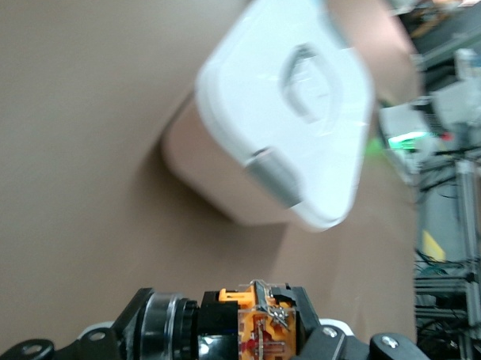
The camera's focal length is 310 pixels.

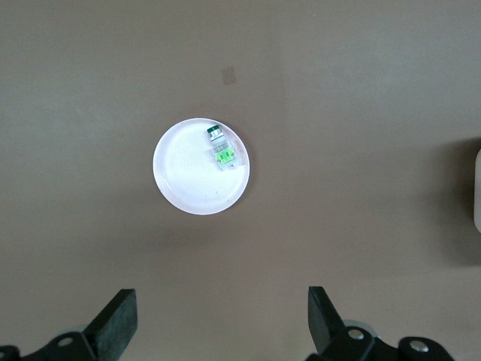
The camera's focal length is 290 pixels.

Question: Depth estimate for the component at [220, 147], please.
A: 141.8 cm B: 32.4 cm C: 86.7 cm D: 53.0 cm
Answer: D

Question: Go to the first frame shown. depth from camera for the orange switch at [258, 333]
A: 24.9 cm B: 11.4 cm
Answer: B

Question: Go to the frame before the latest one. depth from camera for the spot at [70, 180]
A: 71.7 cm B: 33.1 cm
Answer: B

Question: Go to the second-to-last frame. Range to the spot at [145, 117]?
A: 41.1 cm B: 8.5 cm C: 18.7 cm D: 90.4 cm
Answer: A

